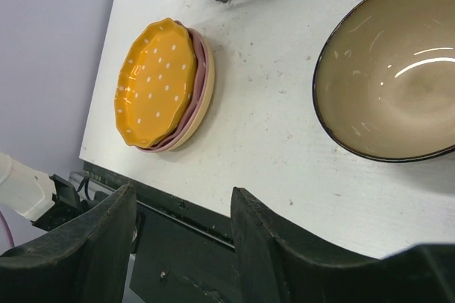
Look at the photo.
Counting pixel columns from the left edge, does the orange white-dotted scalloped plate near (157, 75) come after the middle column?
no
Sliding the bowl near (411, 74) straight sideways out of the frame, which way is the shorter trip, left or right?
right
